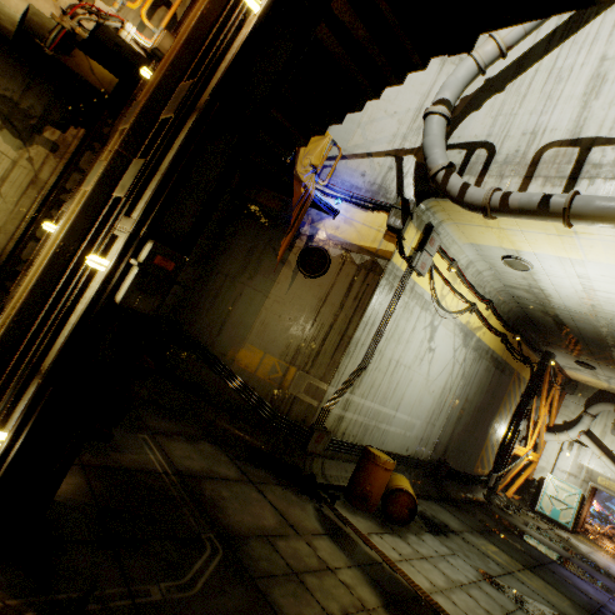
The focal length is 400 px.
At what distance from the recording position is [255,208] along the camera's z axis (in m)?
10.4

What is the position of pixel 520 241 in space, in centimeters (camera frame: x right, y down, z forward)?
(521, -160, 920)

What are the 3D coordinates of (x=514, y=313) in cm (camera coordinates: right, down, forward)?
(777, 19, 1429)

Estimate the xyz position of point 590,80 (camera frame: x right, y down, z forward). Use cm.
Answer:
(580, -464, 747)

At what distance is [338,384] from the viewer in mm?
9459

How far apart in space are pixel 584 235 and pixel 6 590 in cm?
974

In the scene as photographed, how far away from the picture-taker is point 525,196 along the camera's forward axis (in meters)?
6.89

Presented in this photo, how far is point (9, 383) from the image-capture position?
4.55 meters

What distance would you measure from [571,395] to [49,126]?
81.3 ft

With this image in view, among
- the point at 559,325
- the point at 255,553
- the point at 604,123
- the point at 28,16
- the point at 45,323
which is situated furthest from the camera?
the point at 559,325

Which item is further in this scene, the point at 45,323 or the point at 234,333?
the point at 234,333

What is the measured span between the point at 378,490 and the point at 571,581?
283 inches

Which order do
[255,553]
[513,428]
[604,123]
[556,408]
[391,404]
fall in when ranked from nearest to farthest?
[255,553] → [604,123] → [391,404] → [513,428] → [556,408]

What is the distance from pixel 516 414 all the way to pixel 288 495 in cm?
1318

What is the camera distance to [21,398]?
4.11m

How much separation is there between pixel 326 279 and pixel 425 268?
2.63m

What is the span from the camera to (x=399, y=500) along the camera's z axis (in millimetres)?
8987

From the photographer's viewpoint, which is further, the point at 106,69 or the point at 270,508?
the point at 106,69

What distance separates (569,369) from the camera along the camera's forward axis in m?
19.3

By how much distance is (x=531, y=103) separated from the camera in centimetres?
824

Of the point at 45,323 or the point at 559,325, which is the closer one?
the point at 45,323

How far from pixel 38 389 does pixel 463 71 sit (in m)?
9.48

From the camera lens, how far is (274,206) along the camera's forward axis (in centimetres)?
1031
